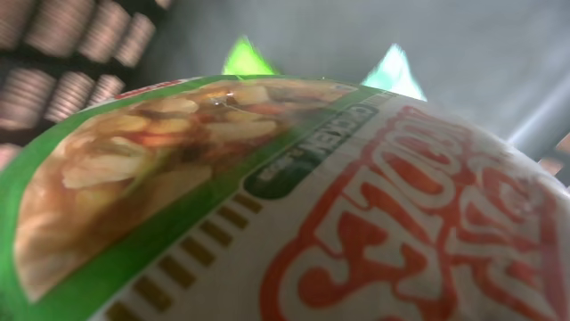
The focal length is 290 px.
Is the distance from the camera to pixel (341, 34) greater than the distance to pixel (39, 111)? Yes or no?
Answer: Yes
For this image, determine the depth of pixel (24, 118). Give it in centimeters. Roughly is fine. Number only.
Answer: 12
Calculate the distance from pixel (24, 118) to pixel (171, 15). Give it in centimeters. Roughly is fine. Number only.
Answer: 9
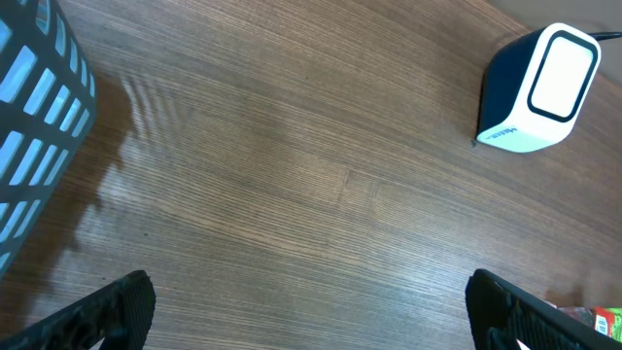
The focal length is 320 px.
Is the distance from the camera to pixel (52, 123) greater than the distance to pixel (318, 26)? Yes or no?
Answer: No
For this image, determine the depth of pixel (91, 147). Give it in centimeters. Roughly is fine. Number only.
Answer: 26
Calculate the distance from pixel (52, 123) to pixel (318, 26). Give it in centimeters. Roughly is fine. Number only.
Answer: 26
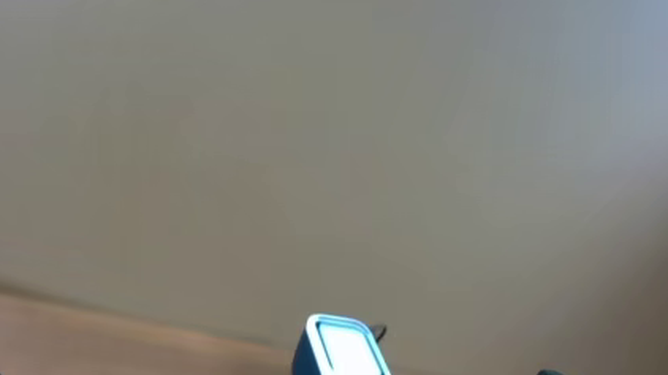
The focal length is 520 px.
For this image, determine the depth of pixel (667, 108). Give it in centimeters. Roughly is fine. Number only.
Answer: 76
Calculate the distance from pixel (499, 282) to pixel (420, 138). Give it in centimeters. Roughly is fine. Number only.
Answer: 25
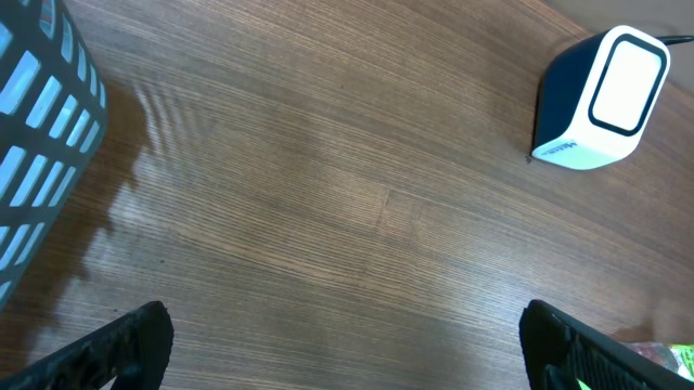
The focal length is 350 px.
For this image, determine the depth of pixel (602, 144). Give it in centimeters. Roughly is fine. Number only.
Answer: 34
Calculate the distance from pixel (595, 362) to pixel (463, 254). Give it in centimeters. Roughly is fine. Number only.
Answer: 29
